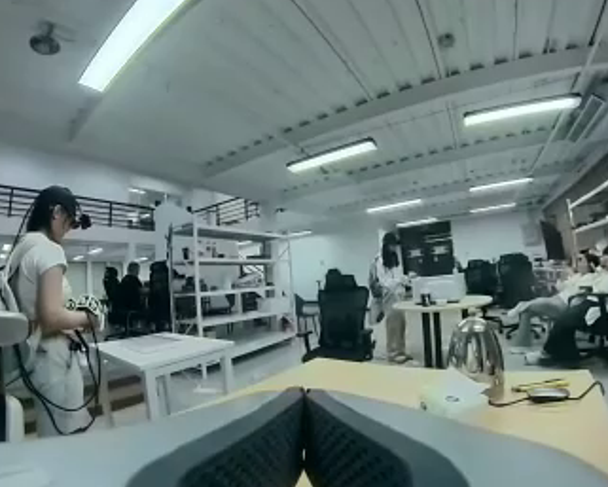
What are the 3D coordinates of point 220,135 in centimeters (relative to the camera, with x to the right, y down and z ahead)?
(-99.5, -129.2, 323.4)

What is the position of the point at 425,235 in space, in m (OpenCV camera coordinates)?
(2.372, -0.154, 5.334)

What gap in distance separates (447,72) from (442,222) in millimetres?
3417

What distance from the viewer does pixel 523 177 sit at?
14.045 ft

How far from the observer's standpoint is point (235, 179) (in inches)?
181.97

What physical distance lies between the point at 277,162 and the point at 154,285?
251.5 cm

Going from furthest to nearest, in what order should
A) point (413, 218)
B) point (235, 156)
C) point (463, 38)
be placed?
1. point (413, 218)
2. point (235, 156)
3. point (463, 38)

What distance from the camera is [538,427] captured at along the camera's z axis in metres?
0.420

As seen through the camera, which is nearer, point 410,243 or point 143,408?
point 143,408

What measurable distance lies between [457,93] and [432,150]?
5.922 feet

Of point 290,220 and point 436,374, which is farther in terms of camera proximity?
point 290,220

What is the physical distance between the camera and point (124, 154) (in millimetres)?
3092

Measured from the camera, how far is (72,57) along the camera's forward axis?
64.03 inches

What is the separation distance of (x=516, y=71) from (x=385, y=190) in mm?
3361

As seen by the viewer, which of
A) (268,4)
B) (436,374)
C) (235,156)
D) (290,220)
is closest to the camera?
(436,374)

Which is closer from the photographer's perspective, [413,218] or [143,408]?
[143,408]

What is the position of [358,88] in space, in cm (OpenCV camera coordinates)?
(52.6, -150.4, 254.6)

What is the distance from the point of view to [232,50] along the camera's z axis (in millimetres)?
1948

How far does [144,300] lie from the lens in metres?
3.952

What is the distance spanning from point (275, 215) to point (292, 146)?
2.232m

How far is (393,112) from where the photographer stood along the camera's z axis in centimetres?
265.9

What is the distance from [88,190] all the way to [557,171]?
10.546 metres

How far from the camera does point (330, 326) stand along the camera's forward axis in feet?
8.477
